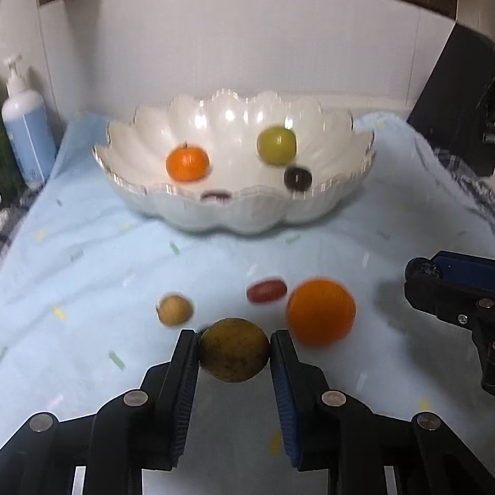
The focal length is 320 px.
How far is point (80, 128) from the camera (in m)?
0.37
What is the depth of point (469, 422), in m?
0.14
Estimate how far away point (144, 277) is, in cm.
24.4
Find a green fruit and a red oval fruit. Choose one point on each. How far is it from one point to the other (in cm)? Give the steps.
Green fruit: pixel (276, 144), depth ≈ 33.4 cm
Red oval fruit: pixel (265, 290), depth ≈ 22.2 cm
Gap across the image ≈ 15.0 cm
Depth gap = 33.4 - 22.2 = 11.2 cm
Total distance = sqrt(gap across the image^2 + depth gap^2) = sqrt(15.0^2 + 11.2^2) = 18.7 cm
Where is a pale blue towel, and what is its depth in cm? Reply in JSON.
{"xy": [82, 269], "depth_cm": 25.0}
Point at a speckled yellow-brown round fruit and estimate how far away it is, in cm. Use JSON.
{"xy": [233, 349], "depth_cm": 11.1}
